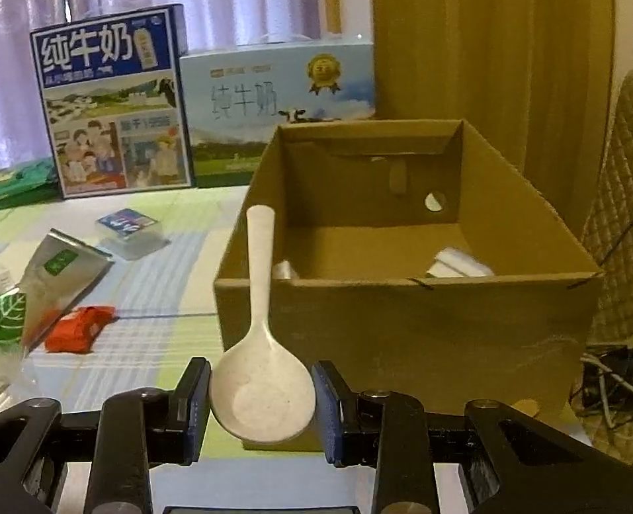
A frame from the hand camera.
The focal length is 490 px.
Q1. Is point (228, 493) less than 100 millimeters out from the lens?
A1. No.

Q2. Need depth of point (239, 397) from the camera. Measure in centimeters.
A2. 13.2 centimeters.

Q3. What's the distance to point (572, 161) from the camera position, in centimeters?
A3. 91.5 centimeters.

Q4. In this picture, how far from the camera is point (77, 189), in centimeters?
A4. 71.8 centimeters.

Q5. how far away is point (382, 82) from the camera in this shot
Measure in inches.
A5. 31.9 inches.

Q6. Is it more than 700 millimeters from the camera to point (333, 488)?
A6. No.

